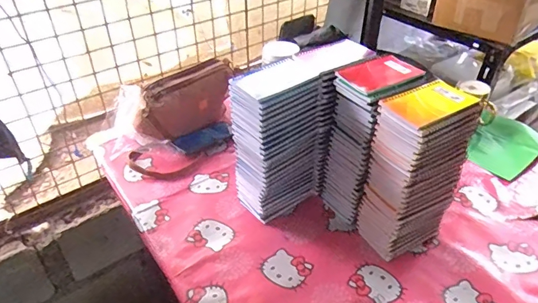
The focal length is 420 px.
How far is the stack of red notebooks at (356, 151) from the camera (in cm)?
79.2
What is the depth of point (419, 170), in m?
0.678
